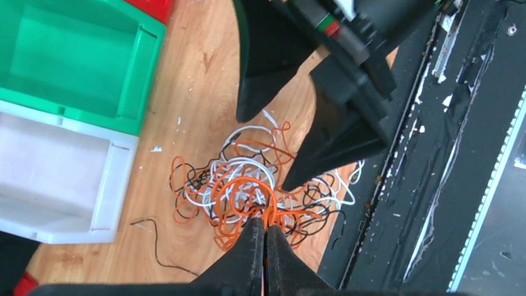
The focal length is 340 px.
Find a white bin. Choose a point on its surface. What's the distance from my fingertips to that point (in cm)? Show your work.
Where the fingertips would meet: at (265, 229), depth ~ 14.9 cm
White bin: at (31, 168), depth ~ 39.3 cm
Ahead = object depth - fingertip depth = 39.3 - 14.9 = 24.4 cm
Right of the fingertips ~ -27.5 cm
Down from the fingertips ~ -4.1 cm
Total distance = sqrt(ahead**2 + right**2 + down**2) = sqrt(24.4**2 + (-27.5)**2 + (-4.1)**2) = 37.0 cm
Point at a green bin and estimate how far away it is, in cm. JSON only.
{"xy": [53, 53], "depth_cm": 38.4}
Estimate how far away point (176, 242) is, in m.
0.403
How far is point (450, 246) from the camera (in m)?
0.403
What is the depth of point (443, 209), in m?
0.401
